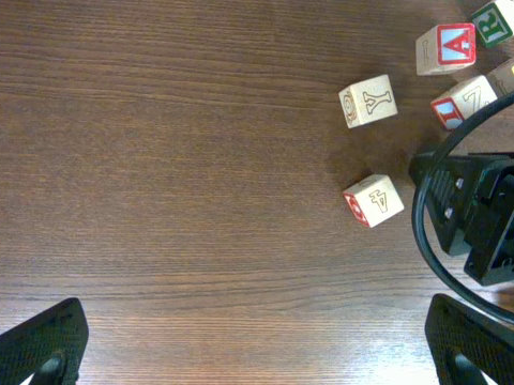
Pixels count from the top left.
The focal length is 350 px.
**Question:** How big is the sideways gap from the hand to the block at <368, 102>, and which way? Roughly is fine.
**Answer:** About 8 cm right.

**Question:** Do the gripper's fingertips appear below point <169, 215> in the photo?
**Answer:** Yes.

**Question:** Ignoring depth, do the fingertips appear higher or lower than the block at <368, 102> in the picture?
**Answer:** The fingertips are lower in the picture.

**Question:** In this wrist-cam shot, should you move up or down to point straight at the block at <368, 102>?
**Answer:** Up, in the camera frame.

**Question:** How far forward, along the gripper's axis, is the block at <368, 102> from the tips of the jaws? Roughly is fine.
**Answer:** Roughly 19 cm ahead of the tips.

